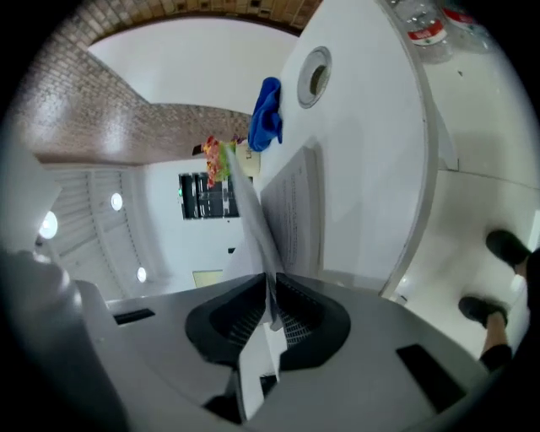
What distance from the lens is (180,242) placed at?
4.859 m

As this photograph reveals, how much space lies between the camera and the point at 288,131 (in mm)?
162

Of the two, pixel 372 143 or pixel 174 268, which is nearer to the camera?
pixel 372 143

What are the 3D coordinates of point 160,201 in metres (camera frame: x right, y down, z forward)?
(-4.635, -0.505, 4.325)

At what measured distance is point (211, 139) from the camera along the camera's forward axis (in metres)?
0.354

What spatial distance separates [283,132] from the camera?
17.9 cm

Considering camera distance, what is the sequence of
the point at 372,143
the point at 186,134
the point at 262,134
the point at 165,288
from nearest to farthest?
1. the point at 372,143
2. the point at 262,134
3. the point at 186,134
4. the point at 165,288

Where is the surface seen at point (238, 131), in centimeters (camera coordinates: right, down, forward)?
(-60.3, -152.4, 207.1)

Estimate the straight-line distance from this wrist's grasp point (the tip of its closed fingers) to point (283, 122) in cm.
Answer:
21.1

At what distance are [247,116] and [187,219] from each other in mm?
4884

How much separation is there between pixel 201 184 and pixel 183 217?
1600 millimetres

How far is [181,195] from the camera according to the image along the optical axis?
4563 millimetres

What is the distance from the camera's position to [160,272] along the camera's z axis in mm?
4807

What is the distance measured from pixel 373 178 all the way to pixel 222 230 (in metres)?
5.743

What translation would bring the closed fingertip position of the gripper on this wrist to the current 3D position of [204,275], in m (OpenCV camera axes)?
(-1.275, 1.154, 2.034)

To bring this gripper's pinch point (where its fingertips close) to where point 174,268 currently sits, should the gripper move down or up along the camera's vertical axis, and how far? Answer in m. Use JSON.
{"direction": "down", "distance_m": 2.634}

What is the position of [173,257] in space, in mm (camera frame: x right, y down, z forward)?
(-4541, 2080, 4862)

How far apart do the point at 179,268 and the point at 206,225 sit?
2.677 meters

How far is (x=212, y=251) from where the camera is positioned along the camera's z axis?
5.299m

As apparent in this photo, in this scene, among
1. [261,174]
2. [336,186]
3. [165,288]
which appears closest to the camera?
[336,186]

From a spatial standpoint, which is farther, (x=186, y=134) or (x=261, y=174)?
(x=186, y=134)

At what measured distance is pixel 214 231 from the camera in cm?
522.6

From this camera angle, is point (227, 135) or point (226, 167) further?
point (227, 135)

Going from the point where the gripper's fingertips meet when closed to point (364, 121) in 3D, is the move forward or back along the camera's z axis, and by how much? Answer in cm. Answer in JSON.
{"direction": "back", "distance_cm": 5.0}

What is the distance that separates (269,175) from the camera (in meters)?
0.283

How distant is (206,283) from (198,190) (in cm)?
390.9

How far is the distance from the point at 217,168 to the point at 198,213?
17.863 ft
